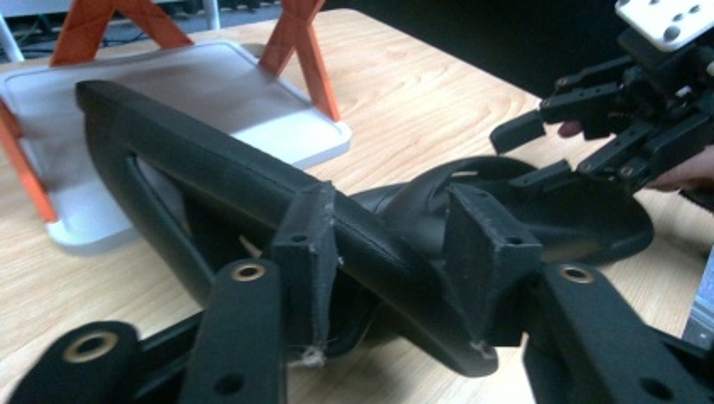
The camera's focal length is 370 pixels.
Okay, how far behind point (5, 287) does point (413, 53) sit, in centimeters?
33.1
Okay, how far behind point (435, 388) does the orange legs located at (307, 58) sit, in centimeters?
14.9
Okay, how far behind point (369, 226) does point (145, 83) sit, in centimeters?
24.3
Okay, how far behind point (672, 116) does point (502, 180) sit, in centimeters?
5.5
